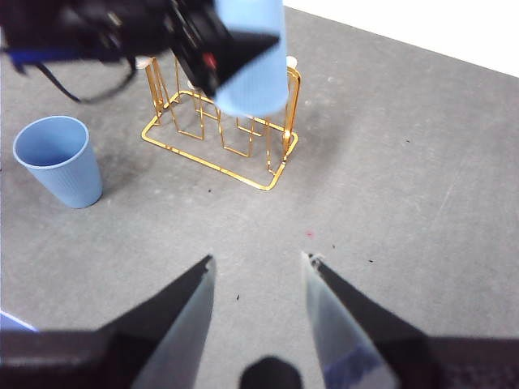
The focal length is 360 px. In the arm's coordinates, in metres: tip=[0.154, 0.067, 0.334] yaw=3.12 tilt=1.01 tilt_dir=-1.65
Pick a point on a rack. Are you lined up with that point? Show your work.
Rack: at (207, 162)
Where the gripper would land, going straight down: below the image
Error right in the image ≈ -0.058 m
Error up in the image ≈ 0.311 m
Image right, in the arm's axes = (cos(yaw), sin(yaw)) = (cos(3.12), sin(3.12)) = (-1.000, 0.022)
Image up, in the arm's axes = (-sin(yaw), cos(yaw)) = (-0.022, -1.000)
Move = error right × image right + error up × image up = -0.058 × (-1.000, 0.022) + 0.311 × (-0.022, -1.000) = (0.051, -0.312) m
Goal = tip + move = (0.154, 0.067) + (0.051, -0.312) = (0.205, -0.245) m
Length of the move = √(0.051² + (-0.312)²) = 0.316 m
Lined up (within 0.02 m)? 0.316 ≥ 0.02, so no
